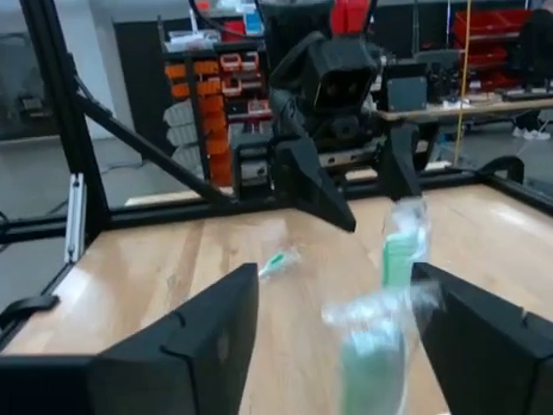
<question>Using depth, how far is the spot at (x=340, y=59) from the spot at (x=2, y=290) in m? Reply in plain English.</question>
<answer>distance from the spot at (x=340, y=59) to the spot at (x=2, y=290) is roughly 2.672 m</answer>
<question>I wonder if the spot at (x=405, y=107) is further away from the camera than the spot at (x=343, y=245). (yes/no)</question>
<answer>Yes.</answer>
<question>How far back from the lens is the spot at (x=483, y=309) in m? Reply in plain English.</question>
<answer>The spot at (x=483, y=309) sits 0.072 m from the camera.</answer>
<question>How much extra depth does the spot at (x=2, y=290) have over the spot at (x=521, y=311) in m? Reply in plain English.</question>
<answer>The spot at (x=2, y=290) is more remote from the camera than the spot at (x=521, y=311) by 2.235 m.</answer>
